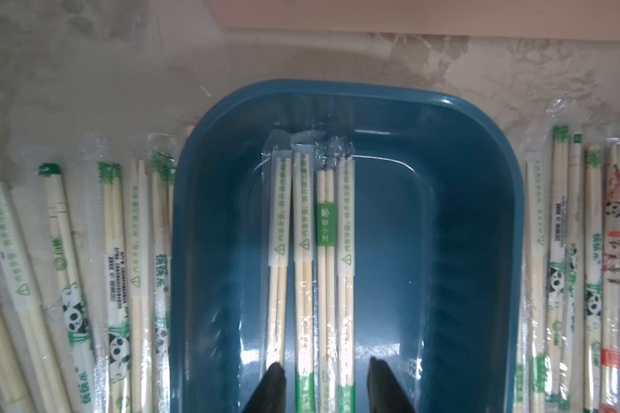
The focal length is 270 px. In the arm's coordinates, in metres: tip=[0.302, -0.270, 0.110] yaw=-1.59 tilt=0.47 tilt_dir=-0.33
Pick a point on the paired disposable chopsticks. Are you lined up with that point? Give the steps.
Paired disposable chopsticks: pixel (325, 225)
Spot straight below the gripper: (313, 308)
Error right in the picture ≈ 0.008 m
Error up in the picture ≈ 0.049 m
Picture right, in the arm's axes = (cos(yaw), sin(yaw)) = (cos(-1.59), sin(-1.59)) = (-0.019, -1.000)
Picture up, in the arm's axes = (-sin(yaw), cos(yaw)) = (1.000, -0.019)
Move = error right * picture right + error up * picture up = 0.008 * (-0.019, -1.000) + 0.049 * (1.000, -0.019) = (0.049, -0.009) m
New position = tip + move = (0.302, -0.270) + (0.049, -0.009) = (0.351, -0.279) m
Length of the move = sqrt(0.049^2 + (-0.009)^2) = 0.050 m
Lined up (within 0.02 m)? 0.050 >= 0.02, so no
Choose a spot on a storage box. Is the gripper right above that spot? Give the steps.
Storage box: pixel (475, 242)
Spot straight below the gripper: (313, 308)
Error right in the picture ≈ 0.092 m
Error up in the picture ≈ 0.040 m
Picture right, in the arm's axes = (cos(yaw), sin(yaw)) = (cos(-1.59), sin(-1.59)) = (-0.019, -1.000)
Picture up, in the arm's axes = (-sin(yaw), cos(yaw)) = (1.000, -0.019)
Move = error right * picture right + error up * picture up = 0.092 * (-0.019, -1.000) + 0.040 * (1.000, -0.019) = (0.038, -0.093) m
New position = tip + move = (0.302, -0.270) + (0.038, -0.093) = (0.340, -0.363) m
Length of the move = sqrt(0.038^2 + (-0.093)^2) = 0.100 m
Lined up (within 0.02 m)? 0.100 >= 0.02, so no
